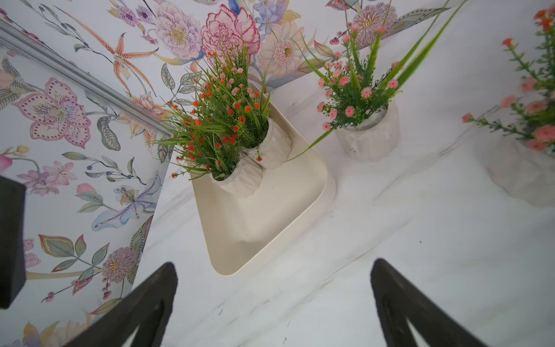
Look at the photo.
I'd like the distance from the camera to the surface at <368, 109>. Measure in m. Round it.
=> 0.24 metres, roughly.
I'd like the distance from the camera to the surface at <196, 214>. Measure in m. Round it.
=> That's 0.52 metres.
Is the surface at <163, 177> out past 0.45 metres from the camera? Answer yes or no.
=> yes
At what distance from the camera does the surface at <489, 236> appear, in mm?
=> Approximately 225 millimetres.
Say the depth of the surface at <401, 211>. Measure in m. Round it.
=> That's 0.28 metres.
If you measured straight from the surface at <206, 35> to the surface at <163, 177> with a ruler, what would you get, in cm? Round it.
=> The distance is about 50 centimetres.
